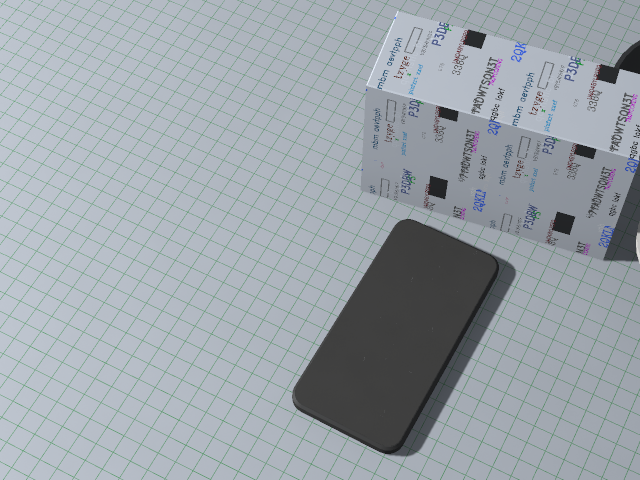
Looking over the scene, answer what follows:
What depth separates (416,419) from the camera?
0.736 m

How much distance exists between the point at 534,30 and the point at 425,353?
0.272 m

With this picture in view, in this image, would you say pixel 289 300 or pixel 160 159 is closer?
pixel 289 300

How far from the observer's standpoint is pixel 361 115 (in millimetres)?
859

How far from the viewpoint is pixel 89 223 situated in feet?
2.665

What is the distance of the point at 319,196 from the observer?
32.43 inches

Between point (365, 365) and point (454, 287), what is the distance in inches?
3.00

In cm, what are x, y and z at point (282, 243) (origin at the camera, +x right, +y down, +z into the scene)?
(-2.4, 0.2, 80.5)

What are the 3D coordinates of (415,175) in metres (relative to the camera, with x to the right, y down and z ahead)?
(0.059, -0.040, 0.791)

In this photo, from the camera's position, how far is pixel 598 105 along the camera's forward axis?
727 millimetres

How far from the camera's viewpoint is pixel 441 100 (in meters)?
0.729

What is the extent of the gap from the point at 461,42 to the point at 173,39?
23.4 centimetres

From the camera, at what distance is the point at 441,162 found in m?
0.771

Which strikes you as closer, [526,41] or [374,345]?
[374,345]

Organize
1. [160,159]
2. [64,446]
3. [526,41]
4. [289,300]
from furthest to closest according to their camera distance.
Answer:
[526,41]
[160,159]
[289,300]
[64,446]

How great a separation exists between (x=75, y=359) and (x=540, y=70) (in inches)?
12.65

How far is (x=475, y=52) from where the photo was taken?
2.453 feet
